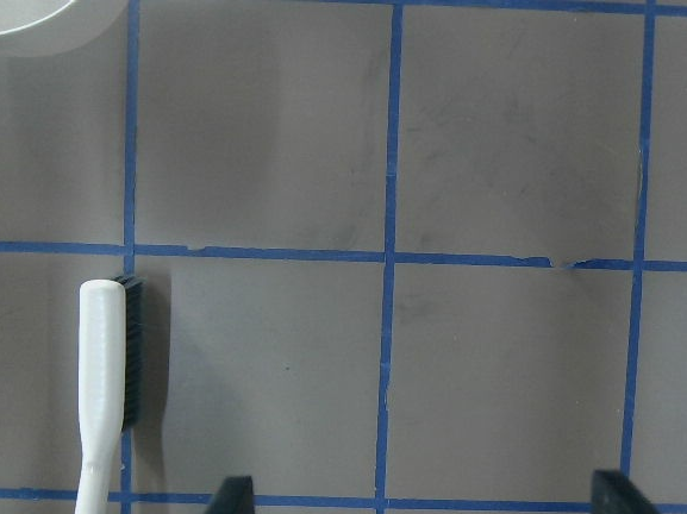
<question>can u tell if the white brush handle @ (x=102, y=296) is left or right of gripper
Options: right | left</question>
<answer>left</answer>
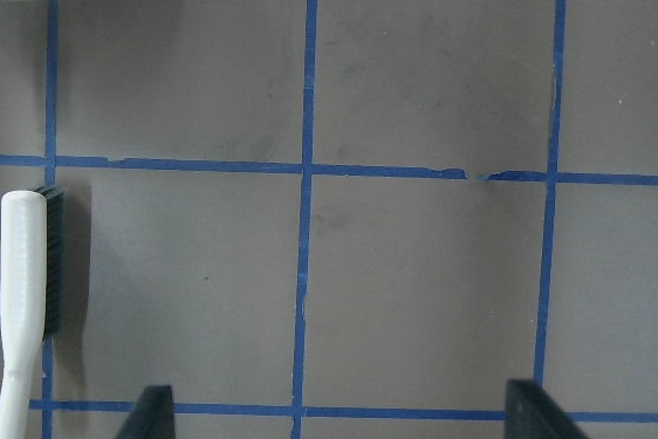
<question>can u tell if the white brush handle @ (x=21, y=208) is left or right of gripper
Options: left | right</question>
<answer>left</answer>
